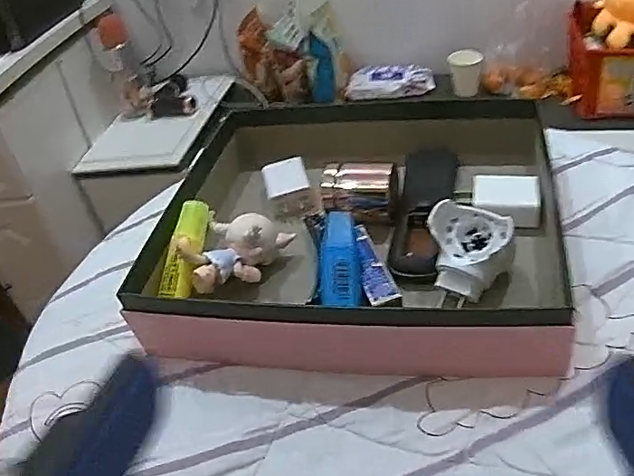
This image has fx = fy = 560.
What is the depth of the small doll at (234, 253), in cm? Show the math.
Physical size ≈ 7.7 cm
Edge pixels: (193, 267), (293, 234)
Size in the image = √((293 − 193)² + (267 − 234)²) = 105 px
Distance = focal length × physical size / size in the image = 560 × 7.7 / 105 = 41.1 cm
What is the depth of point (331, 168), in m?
0.42
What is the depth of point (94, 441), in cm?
8.4
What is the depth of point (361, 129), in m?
0.49
